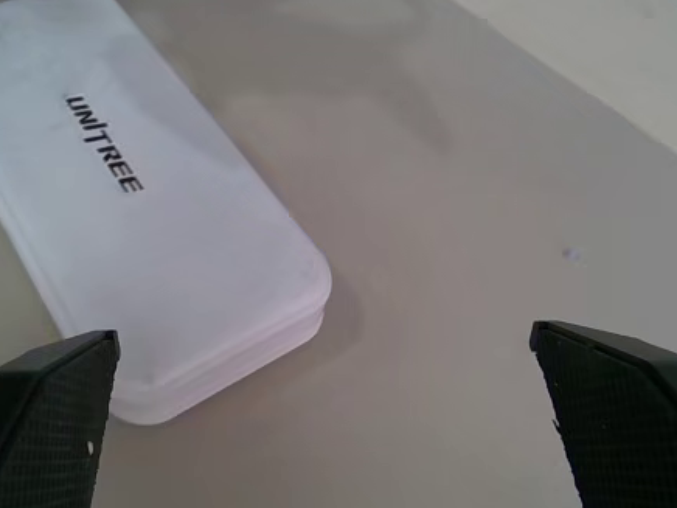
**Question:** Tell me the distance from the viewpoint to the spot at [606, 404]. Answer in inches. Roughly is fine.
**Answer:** 3 in

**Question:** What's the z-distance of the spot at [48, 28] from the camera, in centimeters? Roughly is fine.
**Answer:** 24 cm

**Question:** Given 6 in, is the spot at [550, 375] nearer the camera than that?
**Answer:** Yes

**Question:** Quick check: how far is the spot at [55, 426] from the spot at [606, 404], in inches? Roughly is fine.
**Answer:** 3 in

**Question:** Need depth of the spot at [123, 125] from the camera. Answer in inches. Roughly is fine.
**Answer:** 9 in

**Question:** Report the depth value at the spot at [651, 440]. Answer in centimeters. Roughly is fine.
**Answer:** 7 cm

